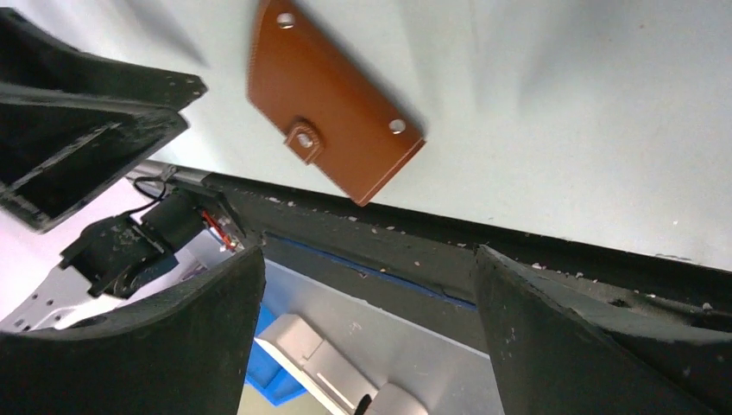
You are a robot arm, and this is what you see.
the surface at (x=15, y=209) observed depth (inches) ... 6.7
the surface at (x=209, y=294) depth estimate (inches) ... 3.8
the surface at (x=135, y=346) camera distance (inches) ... 2.6
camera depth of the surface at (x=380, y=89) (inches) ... 7.2
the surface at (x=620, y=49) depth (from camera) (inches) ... 4.5
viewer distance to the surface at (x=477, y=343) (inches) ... 11.3
